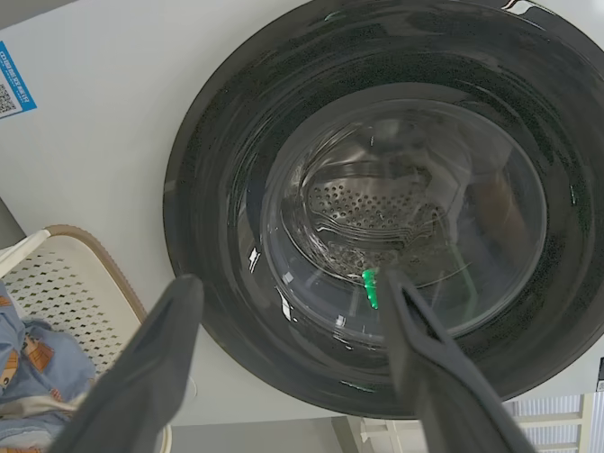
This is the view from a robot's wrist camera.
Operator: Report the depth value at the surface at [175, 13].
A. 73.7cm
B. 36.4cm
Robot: B
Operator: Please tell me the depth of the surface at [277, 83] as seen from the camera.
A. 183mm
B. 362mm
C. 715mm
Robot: B
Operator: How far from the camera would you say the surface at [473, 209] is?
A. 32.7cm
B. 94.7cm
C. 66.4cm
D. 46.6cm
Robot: D
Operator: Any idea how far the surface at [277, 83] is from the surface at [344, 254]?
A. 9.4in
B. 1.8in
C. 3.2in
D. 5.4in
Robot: A
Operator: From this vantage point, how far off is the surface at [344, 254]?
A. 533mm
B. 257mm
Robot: A
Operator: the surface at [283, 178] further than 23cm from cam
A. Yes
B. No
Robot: A
